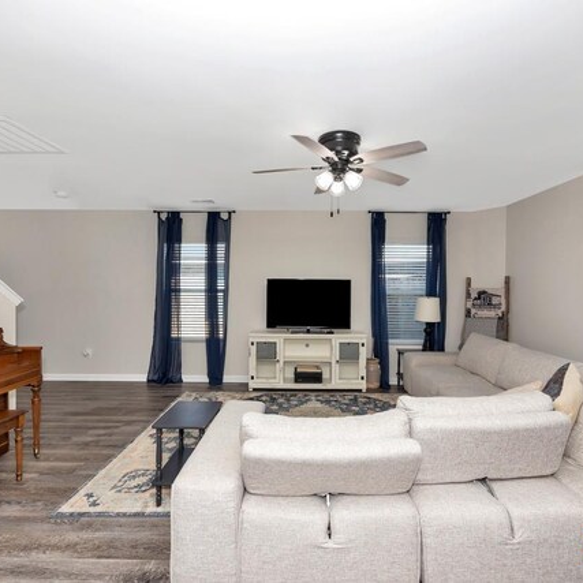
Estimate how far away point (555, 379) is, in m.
2.430
